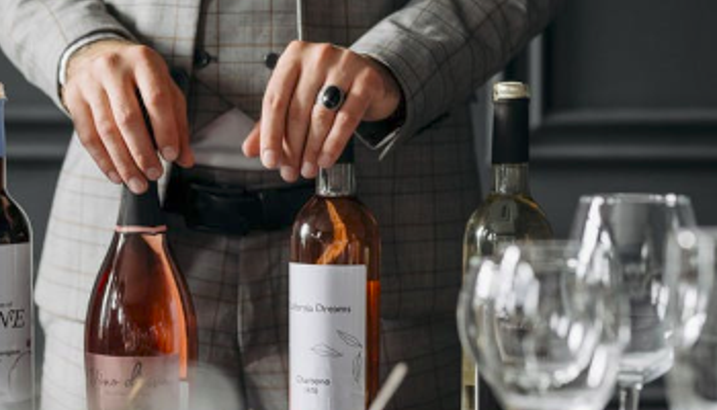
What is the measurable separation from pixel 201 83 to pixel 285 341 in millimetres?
277

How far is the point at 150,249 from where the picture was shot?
3.36 feet

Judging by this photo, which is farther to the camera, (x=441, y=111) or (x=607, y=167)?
(x=607, y=167)

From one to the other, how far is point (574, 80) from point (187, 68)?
3.32ft

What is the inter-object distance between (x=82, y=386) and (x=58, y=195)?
22cm

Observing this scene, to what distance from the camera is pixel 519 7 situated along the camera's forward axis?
1314 mm

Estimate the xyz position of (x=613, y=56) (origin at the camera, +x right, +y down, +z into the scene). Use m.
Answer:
(0.43, -0.25, 2.19)

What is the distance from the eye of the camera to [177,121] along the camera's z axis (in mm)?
1063

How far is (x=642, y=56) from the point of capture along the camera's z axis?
7.18 feet

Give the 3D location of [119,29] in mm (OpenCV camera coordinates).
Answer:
(-222, -163, 1239)

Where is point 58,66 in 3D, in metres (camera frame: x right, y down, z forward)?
(-0.27, -0.13, 1.22)

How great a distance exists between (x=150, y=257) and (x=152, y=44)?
397 millimetres

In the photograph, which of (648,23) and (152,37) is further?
(648,23)

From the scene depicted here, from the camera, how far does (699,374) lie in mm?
607

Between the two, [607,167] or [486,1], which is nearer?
[486,1]

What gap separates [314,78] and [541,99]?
46.3 inches

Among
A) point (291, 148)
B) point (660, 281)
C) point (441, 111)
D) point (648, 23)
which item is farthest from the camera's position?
point (648, 23)

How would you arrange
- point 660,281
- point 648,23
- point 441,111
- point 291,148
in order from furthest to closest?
point 648,23
point 441,111
point 291,148
point 660,281

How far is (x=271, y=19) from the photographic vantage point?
1.34m

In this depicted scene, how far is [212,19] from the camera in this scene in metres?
1.34

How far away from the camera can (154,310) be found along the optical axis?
102 centimetres

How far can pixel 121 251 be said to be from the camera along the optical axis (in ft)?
3.35

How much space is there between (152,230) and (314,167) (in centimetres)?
14
